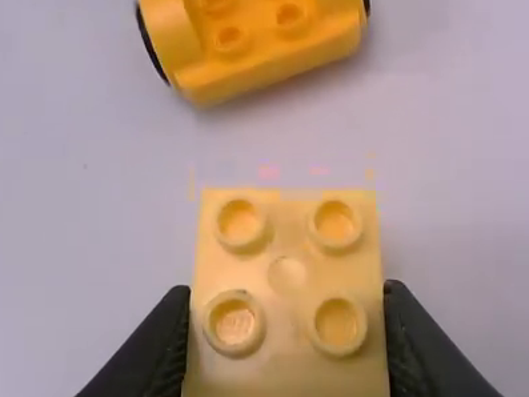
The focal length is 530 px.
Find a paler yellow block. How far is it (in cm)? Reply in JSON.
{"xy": [287, 343], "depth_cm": 8.1}
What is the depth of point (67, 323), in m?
0.129
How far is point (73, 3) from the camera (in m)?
0.189
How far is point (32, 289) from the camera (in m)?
0.136
